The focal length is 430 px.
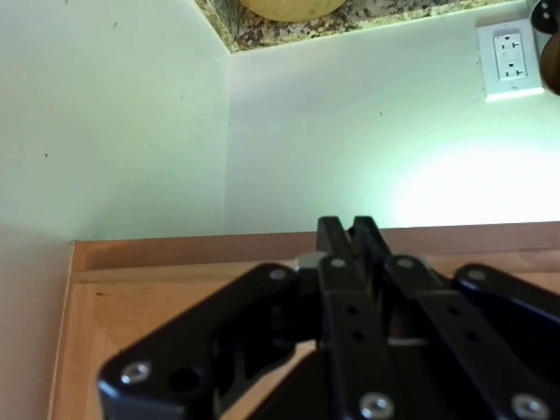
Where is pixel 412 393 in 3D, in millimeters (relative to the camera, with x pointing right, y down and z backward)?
(25, 35, -82)

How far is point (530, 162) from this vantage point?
1.823 feet

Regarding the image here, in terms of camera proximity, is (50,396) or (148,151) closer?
(50,396)

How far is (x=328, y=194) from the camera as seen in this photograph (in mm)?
627

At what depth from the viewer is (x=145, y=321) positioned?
0.320 m

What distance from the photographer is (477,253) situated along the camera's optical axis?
0.266 meters

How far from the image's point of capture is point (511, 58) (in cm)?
58.8

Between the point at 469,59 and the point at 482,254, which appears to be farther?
the point at 469,59

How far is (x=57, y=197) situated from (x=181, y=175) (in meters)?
0.213

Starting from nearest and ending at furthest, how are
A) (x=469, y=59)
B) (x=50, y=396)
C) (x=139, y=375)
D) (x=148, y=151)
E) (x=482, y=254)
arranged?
(x=139, y=375) → (x=482, y=254) → (x=50, y=396) → (x=148, y=151) → (x=469, y=59)

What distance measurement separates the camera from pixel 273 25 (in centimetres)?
69.3

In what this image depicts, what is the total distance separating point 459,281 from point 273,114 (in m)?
0.593

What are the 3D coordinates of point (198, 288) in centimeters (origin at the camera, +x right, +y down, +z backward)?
(-6.1, 5.9, -31.8)

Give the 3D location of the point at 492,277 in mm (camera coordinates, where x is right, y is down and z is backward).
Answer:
(59, 19, -121)

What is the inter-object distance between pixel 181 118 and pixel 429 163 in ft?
1.124

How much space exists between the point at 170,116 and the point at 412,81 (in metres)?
0.351

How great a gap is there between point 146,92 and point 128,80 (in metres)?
0.034

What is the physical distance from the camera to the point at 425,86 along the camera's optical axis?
24.48 inches

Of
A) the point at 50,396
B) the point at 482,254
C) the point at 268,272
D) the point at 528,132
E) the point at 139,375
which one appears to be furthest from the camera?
the point at 528,132

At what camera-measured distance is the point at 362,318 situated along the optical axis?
0.314 feet

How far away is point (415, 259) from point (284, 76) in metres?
0.613

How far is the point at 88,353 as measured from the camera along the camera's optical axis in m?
0.322

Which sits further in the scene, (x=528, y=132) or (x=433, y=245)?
(x=528, y=132)
